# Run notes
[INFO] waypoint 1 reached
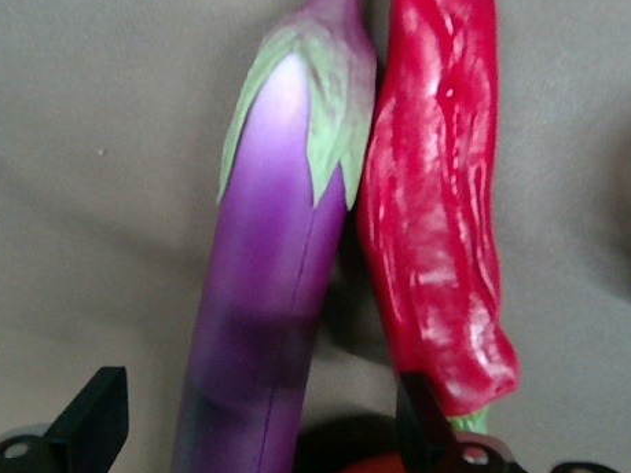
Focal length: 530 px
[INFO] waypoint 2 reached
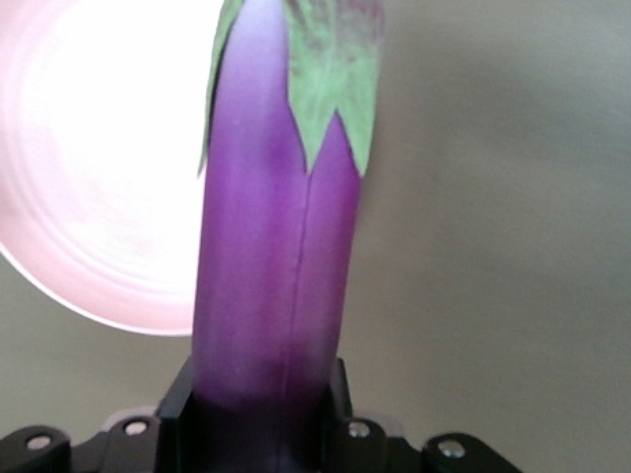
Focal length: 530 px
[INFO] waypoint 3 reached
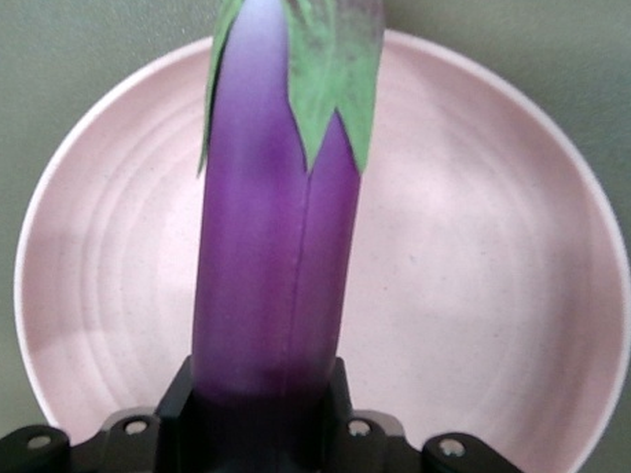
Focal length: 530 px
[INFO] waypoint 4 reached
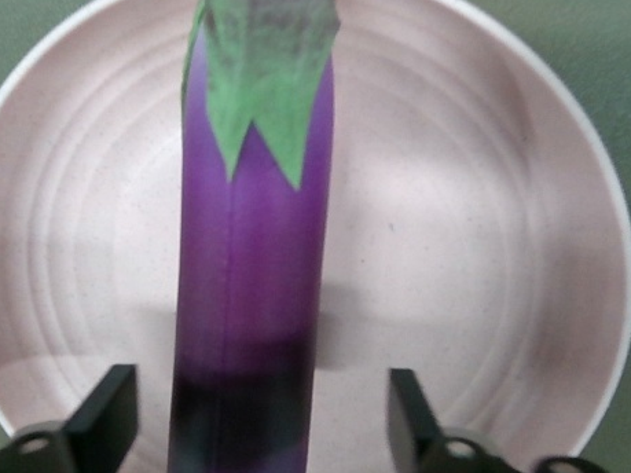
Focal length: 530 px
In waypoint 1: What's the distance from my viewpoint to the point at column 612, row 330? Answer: Looks like 7.3 inches.
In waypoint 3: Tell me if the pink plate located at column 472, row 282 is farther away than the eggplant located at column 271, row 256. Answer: Yes
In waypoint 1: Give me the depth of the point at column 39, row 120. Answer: I'd say 6.4 inches.
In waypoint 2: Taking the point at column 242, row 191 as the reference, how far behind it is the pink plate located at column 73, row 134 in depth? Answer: My estimate is 6.5 inches.
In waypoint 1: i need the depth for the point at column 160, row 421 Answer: It's 7.6 inches away.
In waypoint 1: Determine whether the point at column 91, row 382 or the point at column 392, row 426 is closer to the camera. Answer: Going with the point at column 91, row 382.
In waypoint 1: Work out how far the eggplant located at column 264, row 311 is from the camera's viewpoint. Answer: Around 5.7 inches.
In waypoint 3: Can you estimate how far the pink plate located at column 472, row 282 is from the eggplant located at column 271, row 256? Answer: The distance is about 4.1 inches.
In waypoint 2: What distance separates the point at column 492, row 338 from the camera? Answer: The point at column 492, row 338 sits about 11.5 inches away.
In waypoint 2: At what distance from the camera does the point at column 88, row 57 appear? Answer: Looks like 10.0 inches.
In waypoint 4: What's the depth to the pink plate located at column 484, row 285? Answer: It's roughly 6.7 inches from the lens.
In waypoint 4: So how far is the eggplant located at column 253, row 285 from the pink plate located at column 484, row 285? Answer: roughly 3.3 inches
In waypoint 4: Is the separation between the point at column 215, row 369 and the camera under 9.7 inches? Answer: Yes
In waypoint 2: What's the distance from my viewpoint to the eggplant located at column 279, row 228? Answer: Depth: 4.2 inches.
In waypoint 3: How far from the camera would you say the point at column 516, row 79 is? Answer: I'd estimate 6.7 inches.
